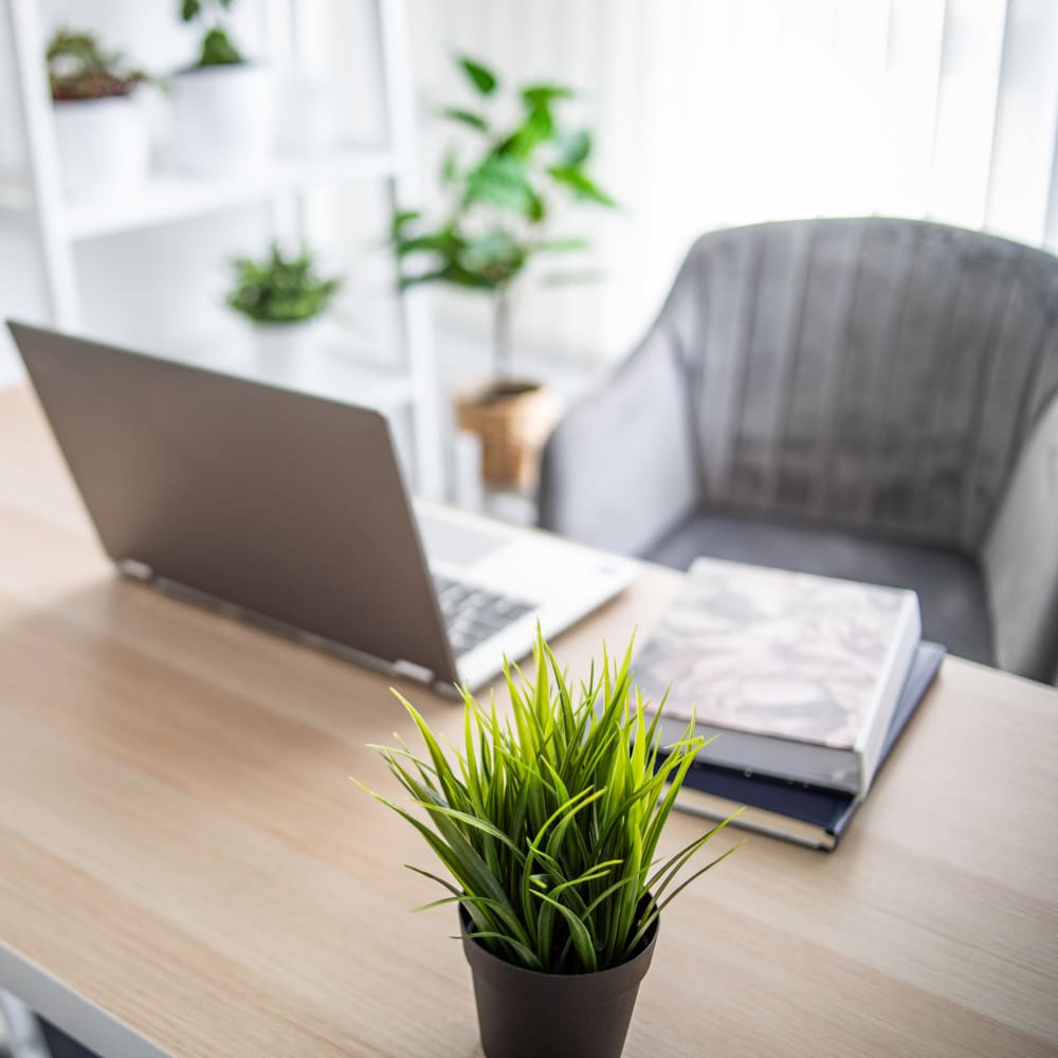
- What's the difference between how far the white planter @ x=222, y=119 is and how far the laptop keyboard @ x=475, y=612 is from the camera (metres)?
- about 0.88 m
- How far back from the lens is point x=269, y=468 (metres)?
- about 1.33 m
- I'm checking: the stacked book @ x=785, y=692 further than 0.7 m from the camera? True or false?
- true
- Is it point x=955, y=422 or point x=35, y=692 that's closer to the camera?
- point x=35, y=692
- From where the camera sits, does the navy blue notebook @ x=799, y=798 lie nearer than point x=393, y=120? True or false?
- true
